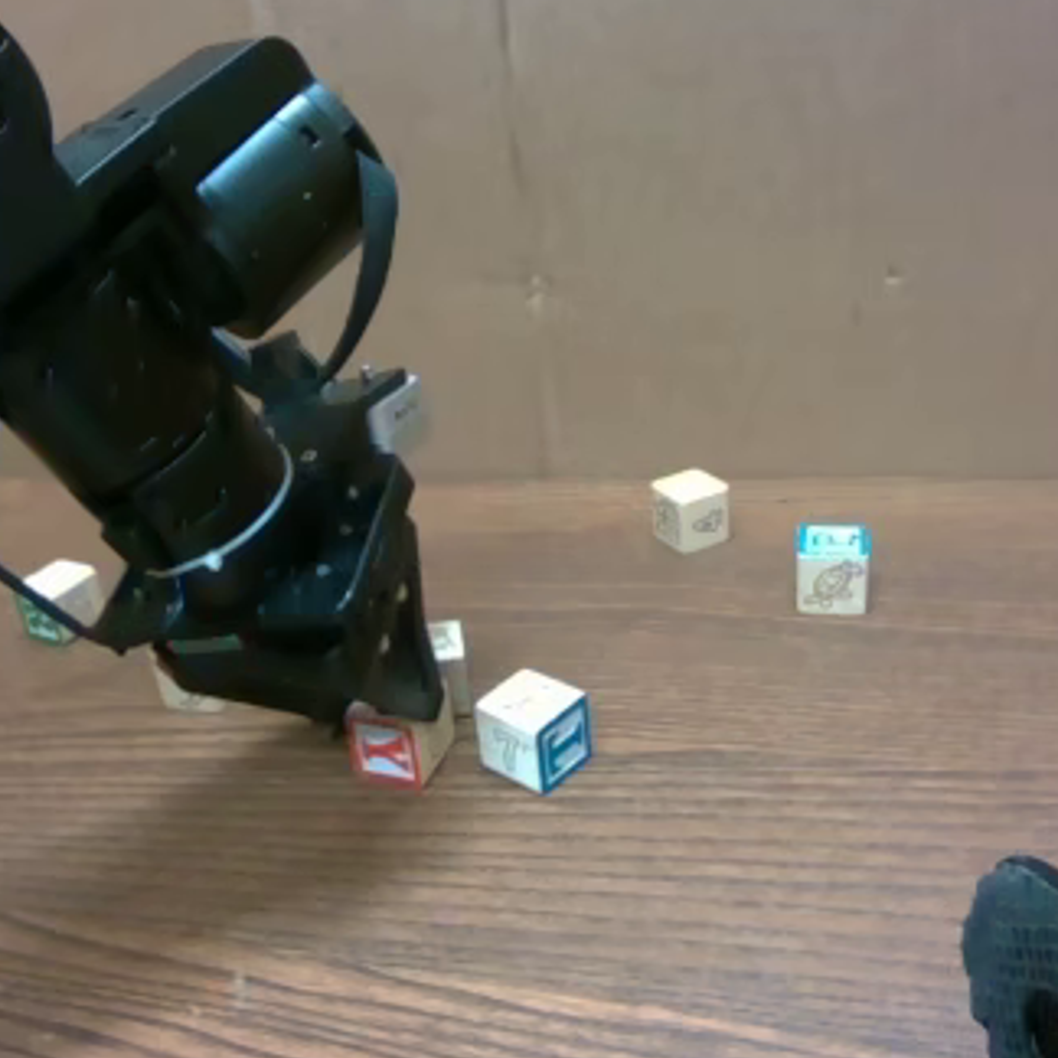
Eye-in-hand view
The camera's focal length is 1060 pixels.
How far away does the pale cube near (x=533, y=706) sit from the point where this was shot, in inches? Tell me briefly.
The pale cube near (x=533, y=706) lies at roughly 15.4 inches from the camera.
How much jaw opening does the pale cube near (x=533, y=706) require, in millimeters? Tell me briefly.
A grasp on the pale cube near (x=533, y=706) requires a jaw opening of about 46 millimeters.
